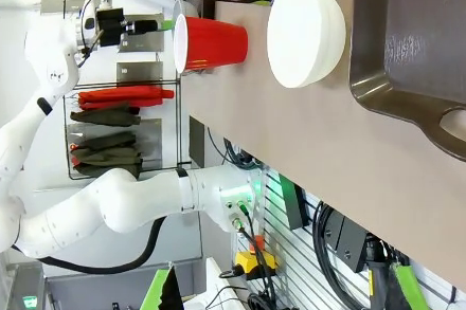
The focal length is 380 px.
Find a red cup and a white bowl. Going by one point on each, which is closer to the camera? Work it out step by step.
Red cup: pixel (205, 42), depth ≈ 56.3 cm
White bowl: pixel (307, 26), depth ≈ 35.0 cm
Depths: 35.0 < 56.3
Closer: white bowl
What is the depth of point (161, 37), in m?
3.78
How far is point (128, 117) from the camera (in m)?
3.75
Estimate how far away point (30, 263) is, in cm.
389.6
